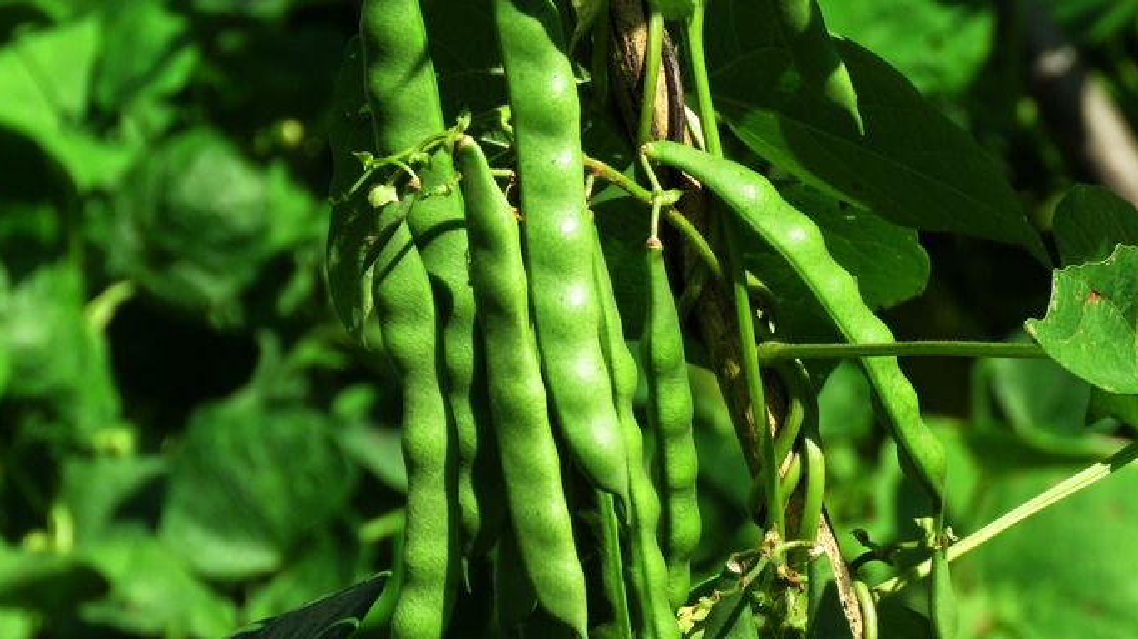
The green bean pod at column 521, row 396 from the stem at column 737, row 288, distance? Use a full sentence. -> A string stretched from the green bean pod at column 521, row 396 to the stem at column 737, row 288 would measure 0.066 m.
What's the camera depth reading for the green leaf at column 852, row 162? Use a full sentence. -> The green leaf at column 852, row 162 is at a depth of 0.715 m.
Find the depth of the light green leaf at column 1098, row 320. Use a full sentence. -> The scene depth at the light green leaf at column 1098, row 320 is 0.643 m.
What's the distance to the green bean pod at column 521, row 396 from the camera position? Use a full sentence. -> Relative to the camera, the green bean pod at column 521, row 396 sits at a depth of 0.630 m.
